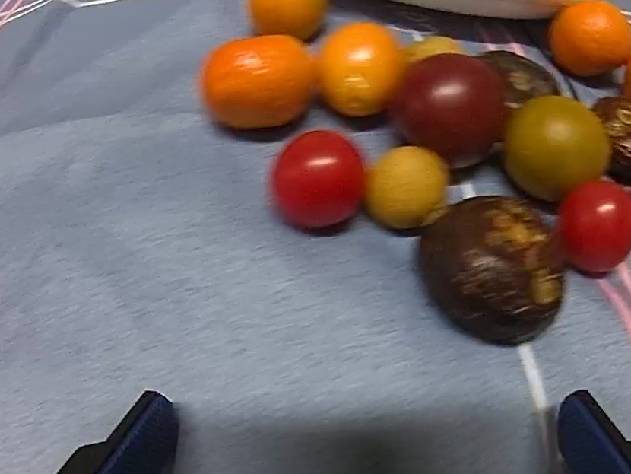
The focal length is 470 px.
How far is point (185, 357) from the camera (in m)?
0.12
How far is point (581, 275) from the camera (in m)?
0.14
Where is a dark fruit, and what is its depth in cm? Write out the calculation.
Location: (487, 258)
Opposite edges: (446, 211), (546, 327)
Apparent size = sqrt((546 - 446)**2 + (327 - 211)**2) = 153 px
True size ~ 4.1 cm
Depth = focal length * true size / apparent size = 470 * 4.1 / 153 = 12.6 cm
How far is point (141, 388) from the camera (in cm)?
11.4
